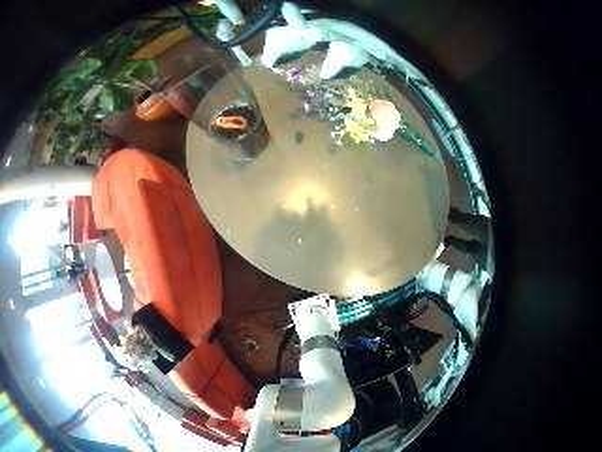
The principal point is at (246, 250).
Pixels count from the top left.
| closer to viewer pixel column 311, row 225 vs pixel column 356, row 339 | pixel column 311, row 225 |
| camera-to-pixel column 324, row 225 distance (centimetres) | 28.2 |
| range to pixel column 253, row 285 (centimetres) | 116.5 |
